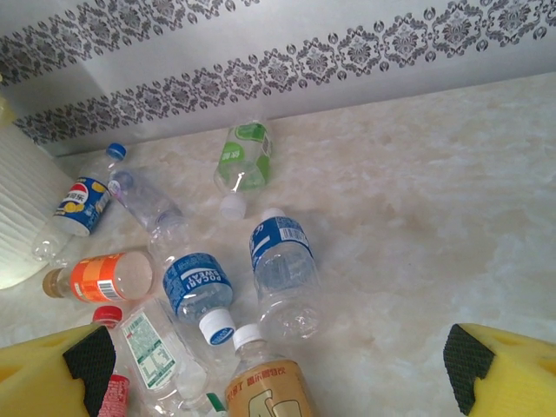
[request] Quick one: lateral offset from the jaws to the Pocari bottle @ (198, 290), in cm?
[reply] 7.8 cm to the left.
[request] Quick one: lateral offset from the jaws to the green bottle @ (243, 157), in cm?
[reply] 4.3 cm to the left.
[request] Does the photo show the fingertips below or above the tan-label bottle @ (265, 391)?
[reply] In the photo, the fingertips are above the tan-label bottle @ (265, 391).
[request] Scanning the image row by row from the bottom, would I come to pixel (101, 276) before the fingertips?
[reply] Nope.
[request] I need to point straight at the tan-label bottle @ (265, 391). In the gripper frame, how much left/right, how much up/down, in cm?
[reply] The alignment correction needed for the tan-label bottle @ (265, 391) in gripper coordinates is 1.0 cm to the left and 15.5 cm down.
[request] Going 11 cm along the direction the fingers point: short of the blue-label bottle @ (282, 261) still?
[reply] yep
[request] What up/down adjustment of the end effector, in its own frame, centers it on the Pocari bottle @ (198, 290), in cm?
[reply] The up/down move of the end effector in its own frame that lines it up with the Pocari bottle @ (198, 290) is 14.3 cm down.
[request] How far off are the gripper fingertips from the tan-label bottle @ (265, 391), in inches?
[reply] I estimate 7.3 in.
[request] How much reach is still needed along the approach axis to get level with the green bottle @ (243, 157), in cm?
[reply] 35.4 cm in the pointing direction.
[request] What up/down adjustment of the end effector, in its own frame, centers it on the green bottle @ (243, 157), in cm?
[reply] The TCP, moving up or down in the gripper's frame to center on the green bottle @ (243, 157), needs to go 5.5 cm down.
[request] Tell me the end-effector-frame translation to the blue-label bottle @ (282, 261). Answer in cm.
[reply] Move the gripper 0.4 cm to the right, 10.2 cm down and 19.1 cm forward.
